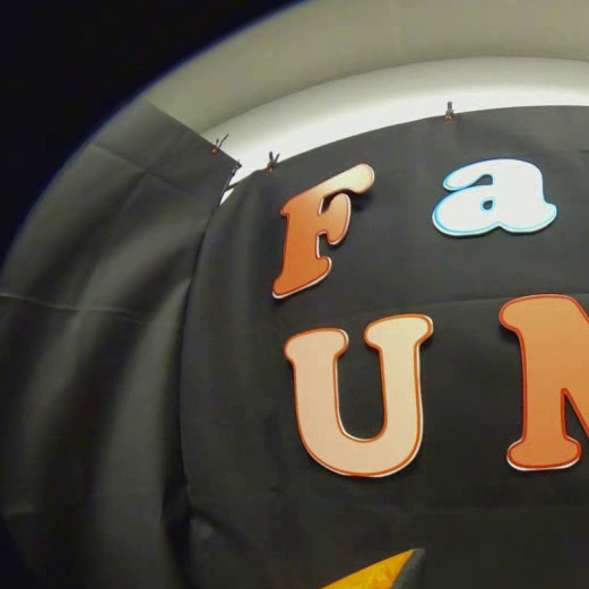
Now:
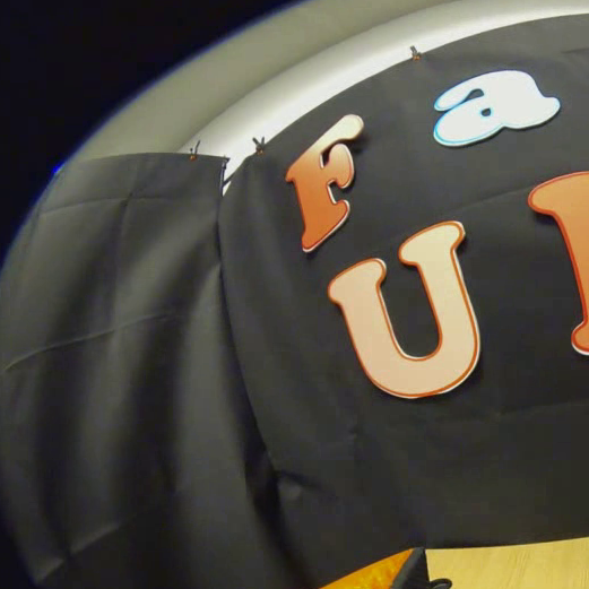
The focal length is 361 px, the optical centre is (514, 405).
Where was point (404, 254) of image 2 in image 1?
[369, 335]
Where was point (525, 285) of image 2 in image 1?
[474, 392]
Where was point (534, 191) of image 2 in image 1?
[506, 305]
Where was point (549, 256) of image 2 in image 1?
[505, 370]
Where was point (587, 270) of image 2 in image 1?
[534, 393]
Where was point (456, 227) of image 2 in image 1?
[426, 322]
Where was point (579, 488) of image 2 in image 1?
[485, 583]
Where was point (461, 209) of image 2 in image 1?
[436, 305]
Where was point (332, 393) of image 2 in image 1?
[264, 449]
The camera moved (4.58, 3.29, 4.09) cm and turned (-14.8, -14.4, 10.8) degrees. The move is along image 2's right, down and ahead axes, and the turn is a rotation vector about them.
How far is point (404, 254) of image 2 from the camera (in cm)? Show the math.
Same point in image 1: (369, 335)
Lens distortion: too large to triangulate
Estimated depth ≈ 53.5 cm
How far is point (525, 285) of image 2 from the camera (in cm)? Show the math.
Same point in image 1: (474, 392)
Lens distortion: too large to triangulate
Estimated depth ≈ 52.1 cm
